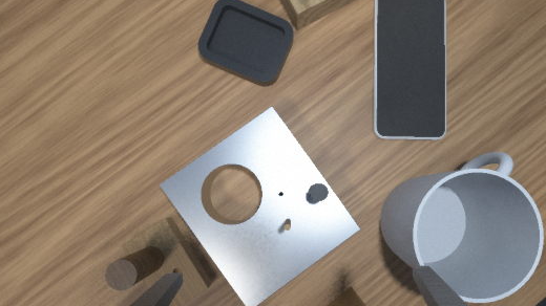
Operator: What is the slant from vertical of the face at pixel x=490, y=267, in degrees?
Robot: approximately 2 deg
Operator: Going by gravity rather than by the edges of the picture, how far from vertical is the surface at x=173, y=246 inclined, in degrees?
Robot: approximately 89 deg
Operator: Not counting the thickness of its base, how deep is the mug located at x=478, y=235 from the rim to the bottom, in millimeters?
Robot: approximately 105 millimetres
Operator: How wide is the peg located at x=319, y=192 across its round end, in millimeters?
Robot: approximately 14 millimetres
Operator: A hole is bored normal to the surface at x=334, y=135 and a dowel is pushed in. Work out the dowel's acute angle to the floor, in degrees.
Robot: approximately 90 deg
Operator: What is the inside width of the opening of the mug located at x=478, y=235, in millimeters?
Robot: approximately 88 millimetres
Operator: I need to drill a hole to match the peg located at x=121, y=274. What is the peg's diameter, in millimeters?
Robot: approximately 23 millimetres
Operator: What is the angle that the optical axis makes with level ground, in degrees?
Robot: approximately 84 deg
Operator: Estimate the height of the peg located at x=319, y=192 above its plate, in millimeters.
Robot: approximately 35 millimetres
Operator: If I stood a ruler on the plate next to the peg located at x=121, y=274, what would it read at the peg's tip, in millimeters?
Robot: approximately 60 millimetres
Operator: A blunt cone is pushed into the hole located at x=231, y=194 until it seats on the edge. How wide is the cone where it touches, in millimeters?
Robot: approximately 53 millimetres
